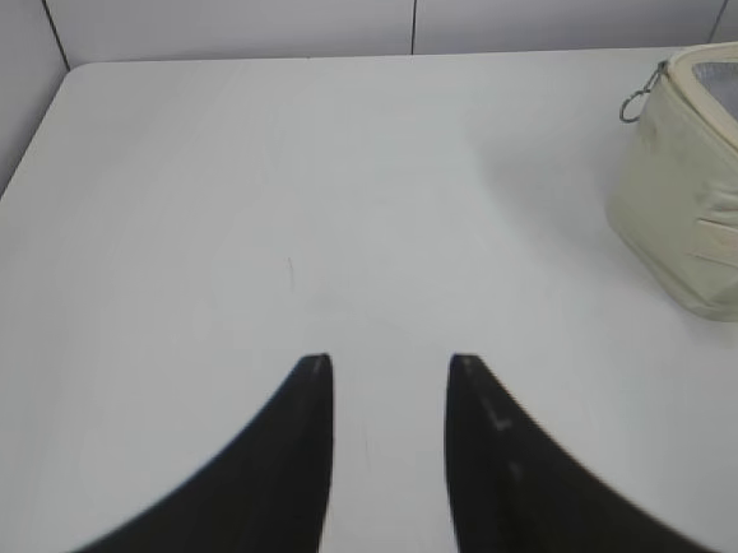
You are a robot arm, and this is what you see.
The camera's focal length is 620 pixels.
Question: Aligning with the lid. Lateral correction? Vertical correction (centimeters)? Just the number. Positive means right and up.
Answer: +23.0, +1.7

Question: How far should you strafe to line up with the bag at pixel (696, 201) (centimeters)? Just the number. Positive means right.
Answer: +20.4

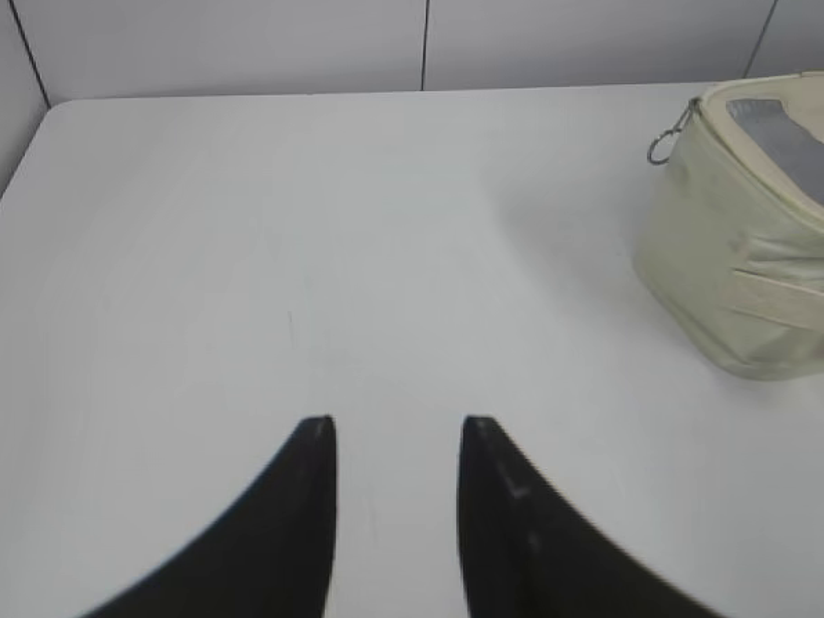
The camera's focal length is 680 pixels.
Question: Aligning with the lid. Lateral correction? Vertical correction (centimeters)? Just the number. Use signs: + is right and up.
Answer: +22.9, +1.8

Question: How far should you strafe to line up with the bag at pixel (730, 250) (centimeters)? Just the number. Positive means right.
Answer: +20.5

